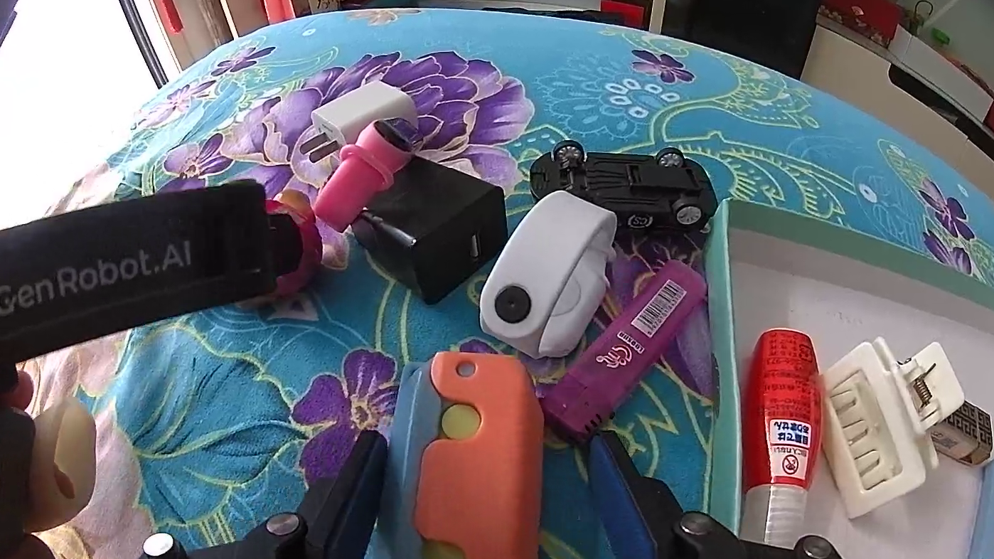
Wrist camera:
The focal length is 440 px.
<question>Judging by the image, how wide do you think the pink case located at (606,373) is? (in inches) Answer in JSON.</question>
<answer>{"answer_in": 0.7}</answer>
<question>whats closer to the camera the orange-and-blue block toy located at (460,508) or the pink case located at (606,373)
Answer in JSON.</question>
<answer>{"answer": "orange-and-blue block toy"}</answer>
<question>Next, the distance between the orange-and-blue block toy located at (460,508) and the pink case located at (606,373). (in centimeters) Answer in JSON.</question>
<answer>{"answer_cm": 6.1}</answer>
